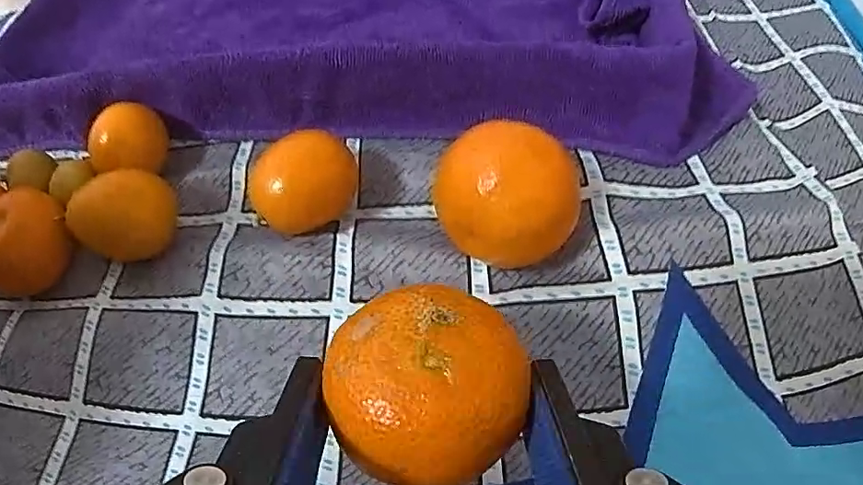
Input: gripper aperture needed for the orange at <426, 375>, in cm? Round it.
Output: 4 cm
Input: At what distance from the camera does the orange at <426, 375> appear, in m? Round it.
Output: 0.09 m
